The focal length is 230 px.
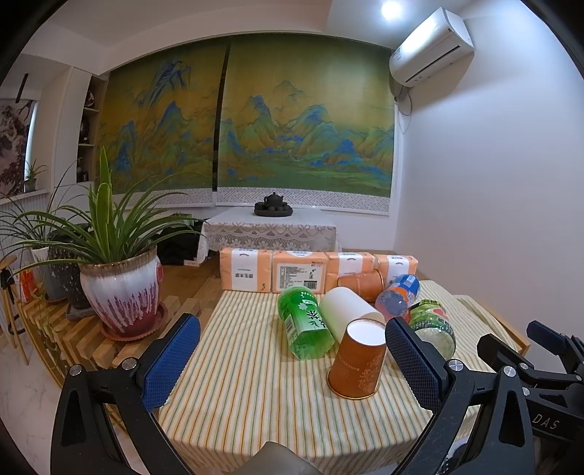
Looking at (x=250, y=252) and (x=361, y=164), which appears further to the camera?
(x=361, y=164)

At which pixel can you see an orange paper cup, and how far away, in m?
(357,360), 0.212 m

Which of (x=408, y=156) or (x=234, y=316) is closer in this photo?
(x=234, y=316)

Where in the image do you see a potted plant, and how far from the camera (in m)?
[120,289], 0.250 m

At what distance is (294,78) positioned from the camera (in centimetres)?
145.4

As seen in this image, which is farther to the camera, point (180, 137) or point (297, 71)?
point (180, 137)

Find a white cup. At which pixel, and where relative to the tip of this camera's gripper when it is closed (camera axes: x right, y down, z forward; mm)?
(352,311), offset (83, 52, 167)

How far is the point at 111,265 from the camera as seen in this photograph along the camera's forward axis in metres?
0.236

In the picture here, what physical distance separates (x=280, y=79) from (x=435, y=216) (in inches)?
62.50

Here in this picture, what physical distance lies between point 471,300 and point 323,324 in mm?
466

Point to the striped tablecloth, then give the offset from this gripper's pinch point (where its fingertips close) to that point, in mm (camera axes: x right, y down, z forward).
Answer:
(256,384), offset (-46, 133, 110)

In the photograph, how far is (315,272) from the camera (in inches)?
18.29

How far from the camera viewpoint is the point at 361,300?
32.4 cm

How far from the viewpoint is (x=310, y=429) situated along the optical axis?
0.181 m

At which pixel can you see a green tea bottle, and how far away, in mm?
[305, 323], 284 mm

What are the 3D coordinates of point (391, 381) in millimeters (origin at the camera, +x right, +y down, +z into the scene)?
(131, 177, 242)

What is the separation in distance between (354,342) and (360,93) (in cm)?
196.6

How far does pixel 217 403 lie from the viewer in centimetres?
20.1

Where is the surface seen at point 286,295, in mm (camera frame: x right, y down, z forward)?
(-10, 73, 353)

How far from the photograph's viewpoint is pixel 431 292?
0.476m

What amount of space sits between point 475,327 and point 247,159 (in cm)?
177.1

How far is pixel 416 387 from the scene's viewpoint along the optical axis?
0.066 meters
